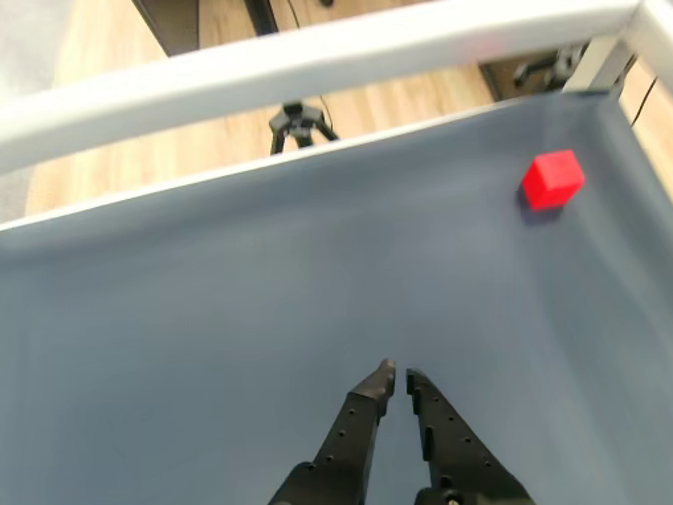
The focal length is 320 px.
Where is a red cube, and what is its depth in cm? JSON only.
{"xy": [553, 179], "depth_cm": 25.3}
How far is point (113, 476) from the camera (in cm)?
22.6
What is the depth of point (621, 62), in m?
0.287
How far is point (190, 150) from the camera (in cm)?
108.7
